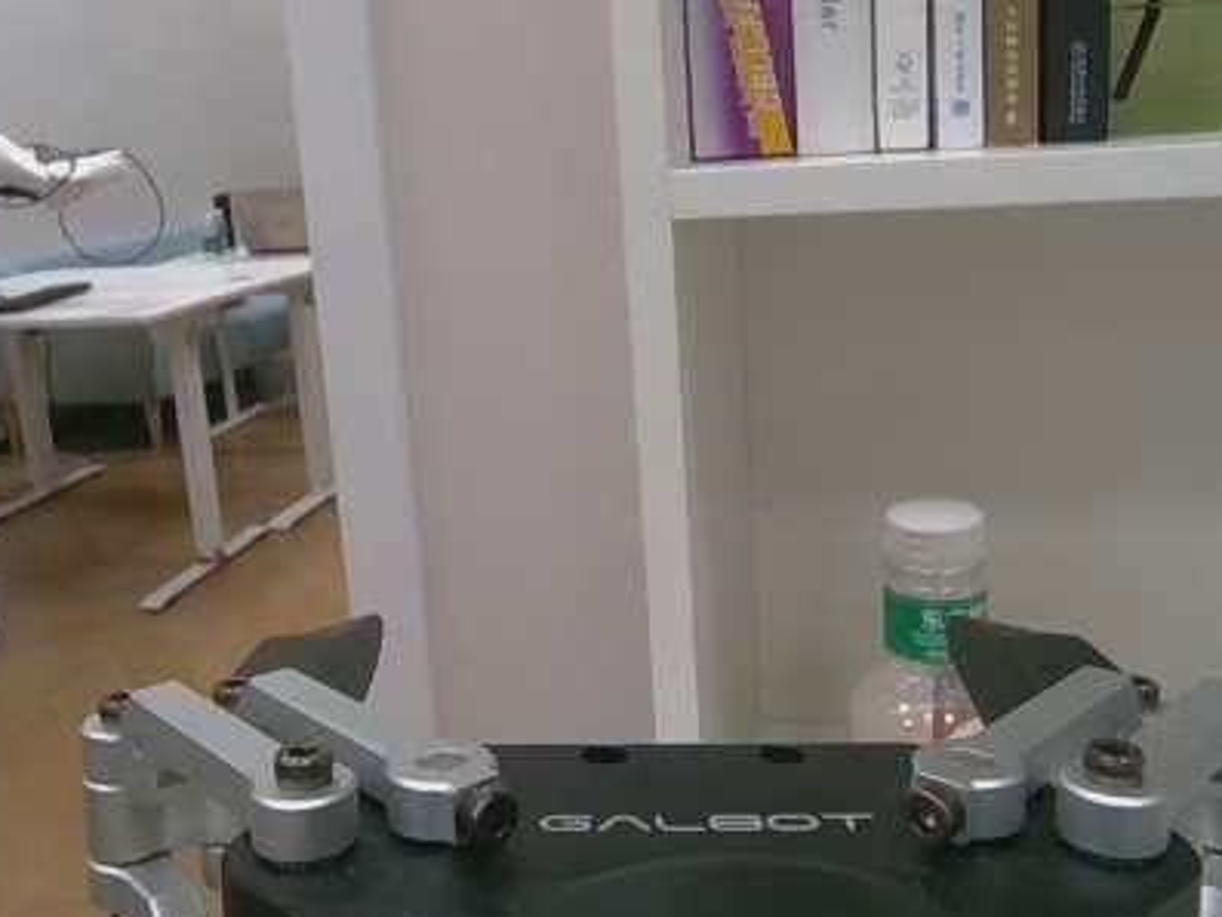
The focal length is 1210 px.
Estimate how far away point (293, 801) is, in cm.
14.8
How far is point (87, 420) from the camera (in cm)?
439.2
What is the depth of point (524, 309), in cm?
72.2
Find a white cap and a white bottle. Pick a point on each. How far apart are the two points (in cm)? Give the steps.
White cap: pixel (931, 536), depth ≈ 46.9 cm
White bottle: pixel (912, 700), depth ≈ 48.0 cm
Difference across the image ≈ 6.7 cm
Depth difference = 48.0 − 46.9 = 1.1 cm
Distance = √(difference across the image² + depth difference²) = √(6.7² + 1.1²) = 6.8 cm
